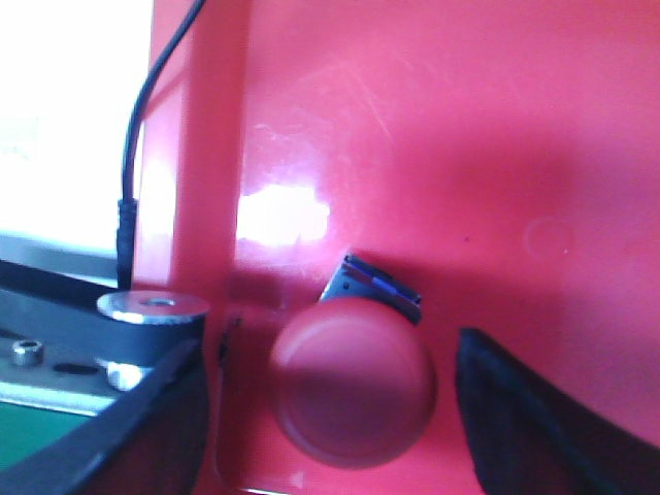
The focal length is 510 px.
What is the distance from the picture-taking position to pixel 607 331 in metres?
0.186

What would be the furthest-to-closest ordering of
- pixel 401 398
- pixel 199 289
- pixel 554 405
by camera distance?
pixel 199 289
pixel 401 398
pixel 554 405

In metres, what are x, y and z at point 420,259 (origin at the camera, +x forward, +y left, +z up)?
(0.188, -0.035, -0.009)

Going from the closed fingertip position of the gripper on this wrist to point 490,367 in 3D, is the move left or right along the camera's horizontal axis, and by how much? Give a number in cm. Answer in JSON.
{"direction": "right", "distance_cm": 2.7}

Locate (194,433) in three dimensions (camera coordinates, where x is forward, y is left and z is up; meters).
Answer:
(0.102, 0.026, -0.039)

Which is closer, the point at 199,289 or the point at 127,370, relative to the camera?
the point at 127,370

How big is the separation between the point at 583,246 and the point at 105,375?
0.528ft

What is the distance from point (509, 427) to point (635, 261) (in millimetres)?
128

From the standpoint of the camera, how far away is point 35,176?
7.72 inches

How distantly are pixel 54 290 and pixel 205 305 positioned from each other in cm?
4.1

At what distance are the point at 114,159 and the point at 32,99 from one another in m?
0.039

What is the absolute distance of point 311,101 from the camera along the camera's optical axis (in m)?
0.186

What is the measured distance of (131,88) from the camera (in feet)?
0.630

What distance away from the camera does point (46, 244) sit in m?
0.197

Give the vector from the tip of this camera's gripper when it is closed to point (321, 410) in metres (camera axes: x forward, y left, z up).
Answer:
(-0.002, 0.004, -0.007)

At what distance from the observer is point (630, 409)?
187 mm

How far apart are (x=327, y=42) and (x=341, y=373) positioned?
0.123 m

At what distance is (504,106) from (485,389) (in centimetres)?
11.9

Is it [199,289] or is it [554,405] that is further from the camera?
[199,289]

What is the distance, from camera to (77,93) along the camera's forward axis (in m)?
0.194

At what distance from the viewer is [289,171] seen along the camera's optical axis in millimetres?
189

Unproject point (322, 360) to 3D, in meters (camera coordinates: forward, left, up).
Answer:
(0.114, 0.001, -0.028)

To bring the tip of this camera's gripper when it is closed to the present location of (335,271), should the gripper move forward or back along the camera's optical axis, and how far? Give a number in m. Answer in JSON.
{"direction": "forward", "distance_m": 0.055}

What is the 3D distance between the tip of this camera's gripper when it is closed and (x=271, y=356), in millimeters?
16

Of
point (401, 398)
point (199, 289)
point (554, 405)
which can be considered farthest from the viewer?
point (199, 289)

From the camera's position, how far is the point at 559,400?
3.25 inches
